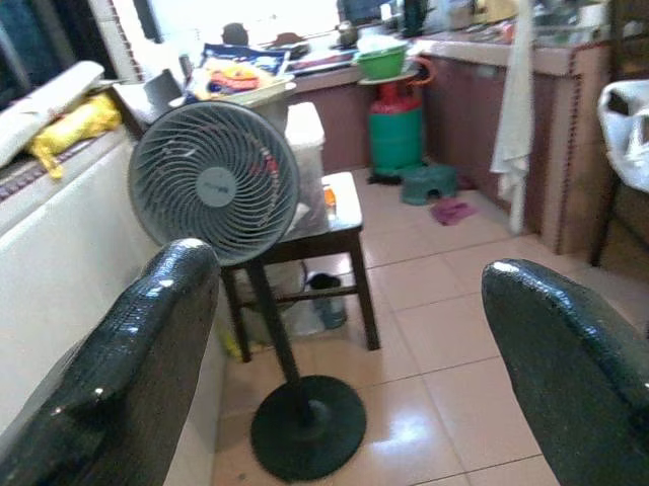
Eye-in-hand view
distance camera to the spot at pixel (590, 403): 2.5 in.
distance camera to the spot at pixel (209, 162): 23.4 in.
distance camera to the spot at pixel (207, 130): 23.2 in.
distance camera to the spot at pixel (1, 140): 20.0 in.
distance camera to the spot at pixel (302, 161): 33.8 in.
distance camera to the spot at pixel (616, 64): 42.0 in.
